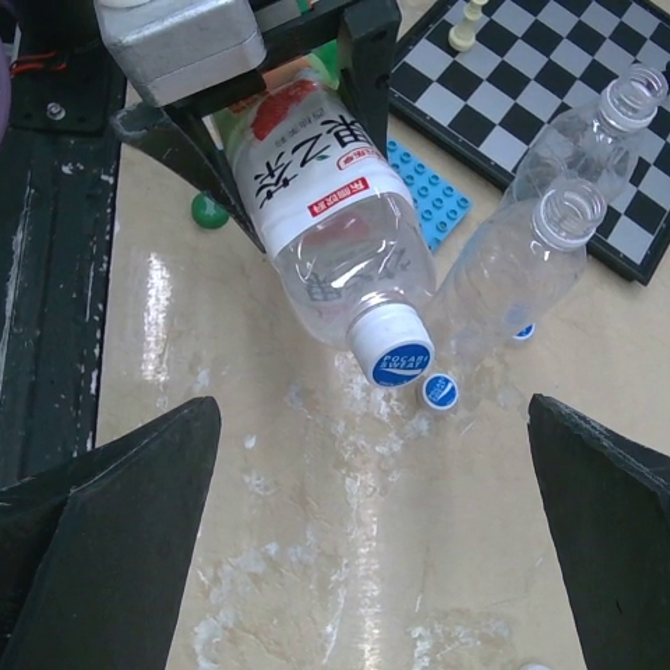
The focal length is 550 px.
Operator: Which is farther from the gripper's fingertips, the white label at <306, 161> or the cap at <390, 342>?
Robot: the white label
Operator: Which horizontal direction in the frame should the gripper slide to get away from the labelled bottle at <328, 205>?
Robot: right
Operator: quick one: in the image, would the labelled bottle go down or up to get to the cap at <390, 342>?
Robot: down
